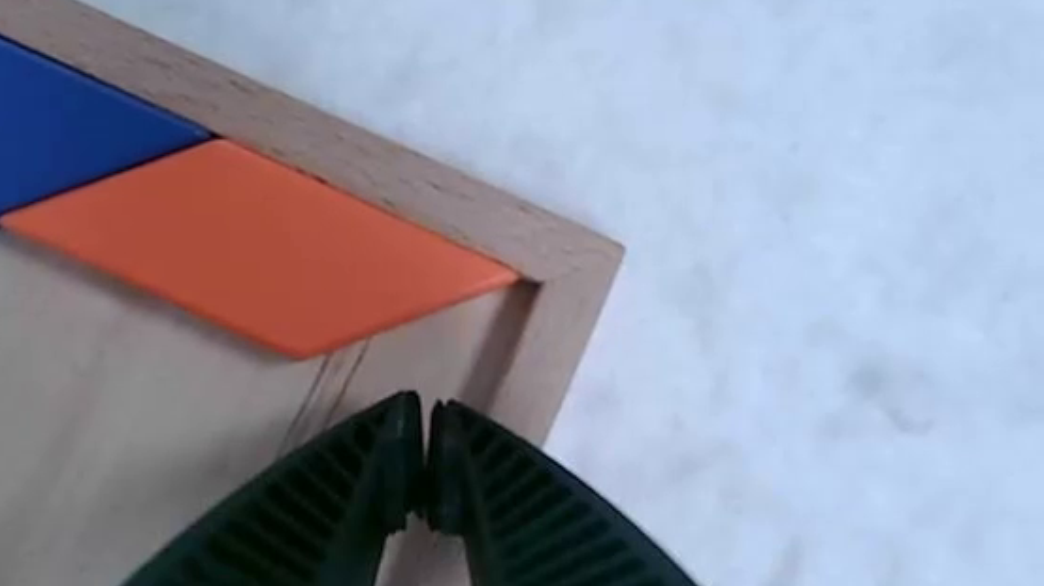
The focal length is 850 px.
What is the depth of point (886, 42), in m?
0.14
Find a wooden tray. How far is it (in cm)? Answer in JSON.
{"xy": [40, 419], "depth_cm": 12.6}
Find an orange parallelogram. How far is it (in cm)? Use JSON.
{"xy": [276, 255], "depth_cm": 12.3}
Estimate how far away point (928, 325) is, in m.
0.13
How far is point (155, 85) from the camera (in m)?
0.12
